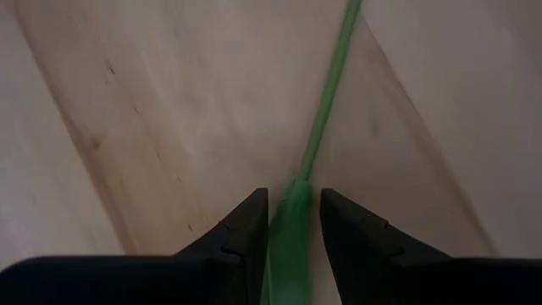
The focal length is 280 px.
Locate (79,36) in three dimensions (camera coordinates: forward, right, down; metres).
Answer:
(0.140, -0.100, -0.062)

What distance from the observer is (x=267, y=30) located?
0.131 meters

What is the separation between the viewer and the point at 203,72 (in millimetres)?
133

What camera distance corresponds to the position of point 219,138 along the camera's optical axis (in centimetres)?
13.1

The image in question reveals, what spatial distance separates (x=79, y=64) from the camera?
140mm

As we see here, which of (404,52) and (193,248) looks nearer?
(193,248)

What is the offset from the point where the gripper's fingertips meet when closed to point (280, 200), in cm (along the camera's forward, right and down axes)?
(1.6, -0.6, 0.2)

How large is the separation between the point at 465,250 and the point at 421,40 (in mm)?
95

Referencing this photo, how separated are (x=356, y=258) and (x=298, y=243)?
5.3 centimetres

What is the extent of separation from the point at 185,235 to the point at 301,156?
0.218ft

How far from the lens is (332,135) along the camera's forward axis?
12.6 cm

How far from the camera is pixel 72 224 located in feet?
0.448

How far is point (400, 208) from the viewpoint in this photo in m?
0.122

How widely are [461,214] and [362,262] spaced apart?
0.078 meters

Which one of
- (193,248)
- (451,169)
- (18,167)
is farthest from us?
(18,167)

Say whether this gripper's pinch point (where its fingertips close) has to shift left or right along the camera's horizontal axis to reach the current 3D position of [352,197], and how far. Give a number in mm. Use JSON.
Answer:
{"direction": "right", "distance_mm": 26}

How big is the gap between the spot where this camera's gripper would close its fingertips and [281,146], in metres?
0.030

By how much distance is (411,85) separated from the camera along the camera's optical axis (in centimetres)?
12.3

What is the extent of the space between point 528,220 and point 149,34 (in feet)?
0.637

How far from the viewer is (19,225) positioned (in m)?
0.139

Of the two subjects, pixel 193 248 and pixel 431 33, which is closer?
pixel 193 248

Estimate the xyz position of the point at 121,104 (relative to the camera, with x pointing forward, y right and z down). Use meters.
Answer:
(0.136, -0.076, -0.025)

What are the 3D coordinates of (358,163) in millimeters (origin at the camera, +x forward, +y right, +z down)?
(124, 39, 4)

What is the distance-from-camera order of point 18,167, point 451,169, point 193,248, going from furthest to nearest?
point 18,167 > point 451,169 > point 193,248

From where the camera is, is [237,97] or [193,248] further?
[237,97]

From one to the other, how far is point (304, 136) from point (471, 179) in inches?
2.97

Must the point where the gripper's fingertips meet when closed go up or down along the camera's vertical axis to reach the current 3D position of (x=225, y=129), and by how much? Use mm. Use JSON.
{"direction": "up", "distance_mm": 31}
